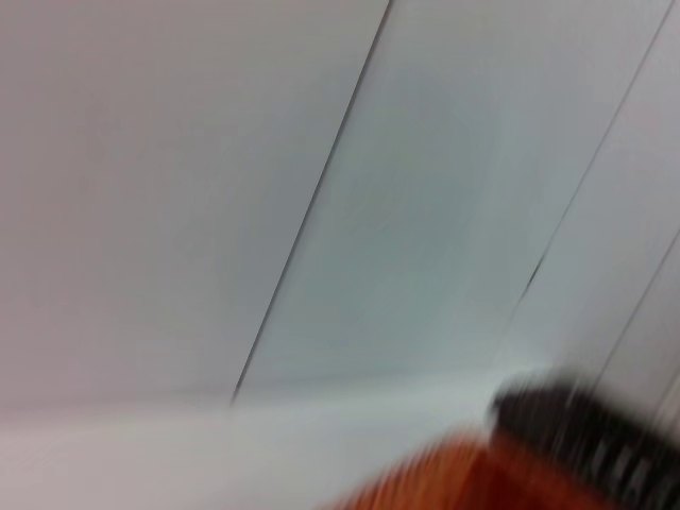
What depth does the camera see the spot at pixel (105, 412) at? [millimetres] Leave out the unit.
473
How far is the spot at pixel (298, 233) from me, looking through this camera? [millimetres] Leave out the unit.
505
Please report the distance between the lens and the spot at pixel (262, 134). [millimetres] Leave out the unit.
429
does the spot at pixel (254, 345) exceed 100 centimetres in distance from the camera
no
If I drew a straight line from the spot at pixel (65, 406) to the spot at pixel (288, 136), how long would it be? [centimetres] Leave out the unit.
23.9
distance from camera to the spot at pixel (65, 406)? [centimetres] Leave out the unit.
44.6
